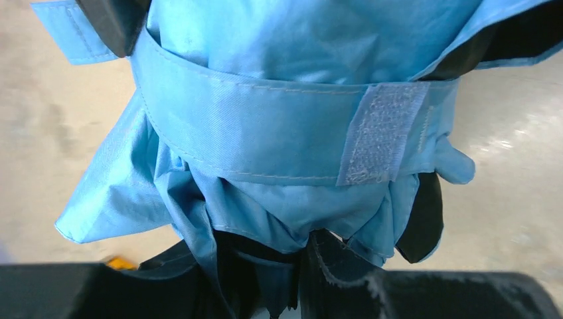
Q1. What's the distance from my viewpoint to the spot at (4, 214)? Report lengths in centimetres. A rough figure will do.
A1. About 40cm.

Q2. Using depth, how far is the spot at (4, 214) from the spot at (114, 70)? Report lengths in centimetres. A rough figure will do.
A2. About 33cm.

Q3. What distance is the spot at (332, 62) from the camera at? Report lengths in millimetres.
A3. About 73mm.

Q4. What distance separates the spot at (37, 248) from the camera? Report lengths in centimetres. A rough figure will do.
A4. About 39cm.

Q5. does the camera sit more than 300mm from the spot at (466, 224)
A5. No.

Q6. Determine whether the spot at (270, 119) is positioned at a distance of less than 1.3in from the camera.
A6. No.

